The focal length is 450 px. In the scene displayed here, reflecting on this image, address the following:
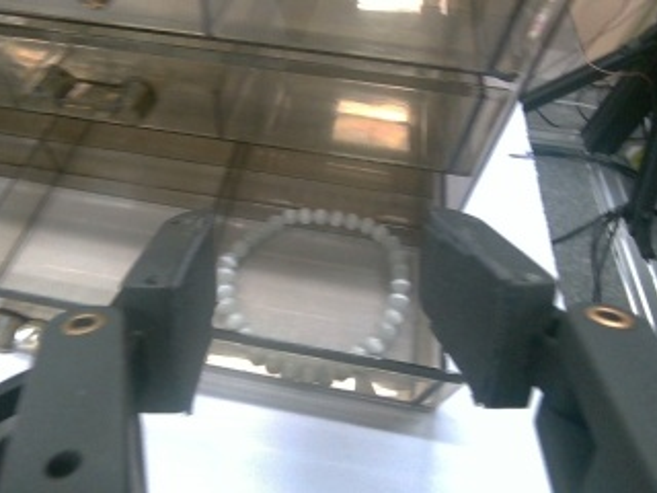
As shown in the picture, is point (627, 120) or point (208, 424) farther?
point (627, 120)

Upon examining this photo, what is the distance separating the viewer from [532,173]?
21.0cm

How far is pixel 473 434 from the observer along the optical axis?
138 mm

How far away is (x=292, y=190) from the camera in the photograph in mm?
183

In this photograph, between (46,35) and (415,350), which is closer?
(46,35)

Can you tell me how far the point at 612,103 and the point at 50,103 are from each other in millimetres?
1471

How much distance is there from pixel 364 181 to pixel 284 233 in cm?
4.2

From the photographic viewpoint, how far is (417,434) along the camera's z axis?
136mm

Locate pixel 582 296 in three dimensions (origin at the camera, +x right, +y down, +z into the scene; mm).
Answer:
(563, 113, 1051)

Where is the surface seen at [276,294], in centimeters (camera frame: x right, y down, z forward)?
(-1.9, 1.7, 15.6)

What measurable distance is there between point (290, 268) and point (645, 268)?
3.996 ft

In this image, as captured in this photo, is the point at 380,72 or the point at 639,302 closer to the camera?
the point at 380,72

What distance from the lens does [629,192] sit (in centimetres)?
127.6

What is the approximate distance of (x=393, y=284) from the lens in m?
0.164

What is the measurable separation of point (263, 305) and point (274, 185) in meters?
0.054

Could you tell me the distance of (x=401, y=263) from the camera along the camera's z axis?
0.168 metres

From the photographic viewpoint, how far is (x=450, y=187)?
0.488 ft

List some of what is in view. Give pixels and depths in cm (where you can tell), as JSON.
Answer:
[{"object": "bead bracelet", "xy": [311, 282]}, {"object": "smoky organiser box", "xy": [161, 155], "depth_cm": 18.5}]
